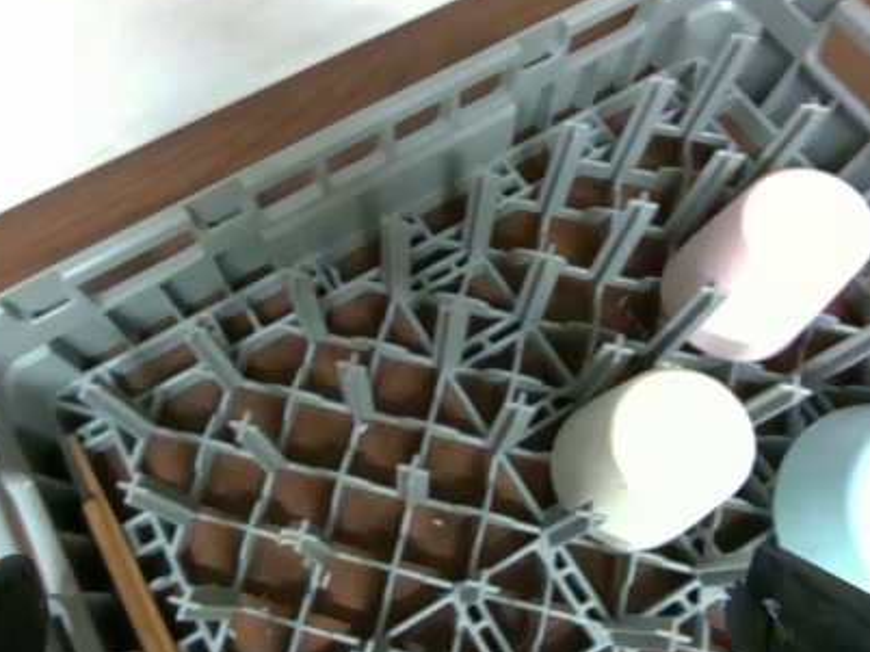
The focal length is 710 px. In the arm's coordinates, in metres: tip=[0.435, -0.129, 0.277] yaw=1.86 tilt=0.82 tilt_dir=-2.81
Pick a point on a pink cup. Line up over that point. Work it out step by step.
Pink cup: pixel (782, 250)
Where the gripper would land: (409, 638)
Error right in the image ≈ 0.167 m
Error up in the image ≈ 0.158 m
Image right, in the arm's axes = (cos(yaw), sin(yaw)) = (cos(1.86), sin(1.86)) = (-0.285, 0.958)
Image up, in the arm's axes = (-sin(yaw), cos(yaw)) = (-0.958, -0.285)
Move = error right · image right + error up · image up = 0.167 · (-0.285, 0.958) + 0.158 · (-0.958, -0.285) = (-0.199, 0.115) m
Target = tip + move = (0.435, -0.129) + (-0.199, 0.115) = (0.236, -0.014) m
Distance to move = √((-0.199)² + 0.115²) = 0.230 m
Already lined up (within 0.02 m)? 0.230 ≥ 0.02, so no
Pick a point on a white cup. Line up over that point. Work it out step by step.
White cup: pixel (652, 455)
Where the gripper would land: (409, 638)
Error right in the image ≈ 0.098 m
Error up in the image ≈ 0.066 m
Image right, in the arm's axes = (cos(yaw), sin(yaw)) = (cos(1.86), sin(1.86)) = (-0.285, 0.958)
Image up, in the arm's axes = (-sin(yaw), cos(yaw)) = (-0.958, -0.285)
Move = error right · image right + error up · image up = 0.098 · (-0.285, 0.958) + 0.066 · (-0.958, -0.285) = (-0.091, 0.075) m
Target = tip + move = (0.435, -0.129) + (-0.091, 0.075) = (0.344, -0.054) m
Distance to move = √((-0.091)² + 0.075²) = 0.118 m
Already lined up (within 0.02 m)? 0.118 ≥ 0.02, so no
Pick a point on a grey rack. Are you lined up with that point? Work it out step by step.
Grey rack: pixel (314, 351)
Where the gripper would land: (409, 638)
Error right in the image ≈ -0.052 m
Error up in the image ≈ 0.151 m
Image right, in the arm's axes = (cos(yaw), sin(yaw)) = (cos(1.86), sin(1.86)) = (-0.285, 0.958)
Image up, in the arm's axes = (-sin(yaw), cos(yaw)) = (-0.958, -0.285)
Move = error right · image right + error up · image up = -0.052 · (-0.285, 0.958) + 0.151 · (-0.958, -0.285) = (-0.130, -0.093) m
Target = tip + move = (0.435, -0.129) + (-0.130, -0.093) = (0.305, -0.222) m
Distance to move = √((-0.130)² + (-0.093)²) = 0.160 m
Lined up (within 0.02 m)? 0.160 ≥ 0.02, so no
